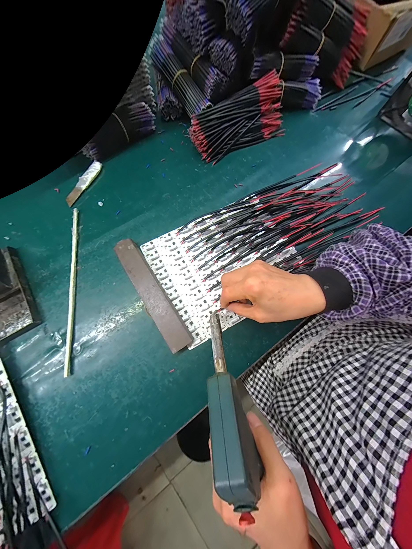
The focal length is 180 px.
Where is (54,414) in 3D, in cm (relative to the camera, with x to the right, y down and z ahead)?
(-21.6, 19.9, 25.2)

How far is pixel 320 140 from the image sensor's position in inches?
15.21

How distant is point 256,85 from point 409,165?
1.168 ft

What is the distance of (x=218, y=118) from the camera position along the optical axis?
1.147 feet

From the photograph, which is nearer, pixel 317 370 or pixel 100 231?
pixel 317 370

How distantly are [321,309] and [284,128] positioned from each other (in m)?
0.41

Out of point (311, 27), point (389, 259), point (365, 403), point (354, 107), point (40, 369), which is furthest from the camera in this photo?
point (354, 107)

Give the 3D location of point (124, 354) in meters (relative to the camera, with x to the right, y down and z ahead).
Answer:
(-0.126, 0.123, 0.273)

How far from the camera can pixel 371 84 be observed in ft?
1.38

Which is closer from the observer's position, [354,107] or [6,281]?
[6,281]

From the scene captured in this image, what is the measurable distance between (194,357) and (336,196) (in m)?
0.40

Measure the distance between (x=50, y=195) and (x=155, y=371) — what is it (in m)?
0.38

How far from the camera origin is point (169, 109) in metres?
0.38

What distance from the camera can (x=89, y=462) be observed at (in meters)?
0.24

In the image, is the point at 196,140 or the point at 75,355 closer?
the point at 75,355

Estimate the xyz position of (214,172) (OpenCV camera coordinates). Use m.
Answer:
(0.018, -0.211, 0.365)

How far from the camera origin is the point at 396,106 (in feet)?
1.23

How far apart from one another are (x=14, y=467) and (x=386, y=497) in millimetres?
393

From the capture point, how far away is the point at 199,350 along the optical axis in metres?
0.28

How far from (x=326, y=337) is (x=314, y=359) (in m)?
0.05

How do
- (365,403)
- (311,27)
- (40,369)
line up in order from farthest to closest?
(311,27), (40,369), (365,403)

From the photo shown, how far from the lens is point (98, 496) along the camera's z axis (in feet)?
0.76

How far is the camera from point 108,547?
0.62 m
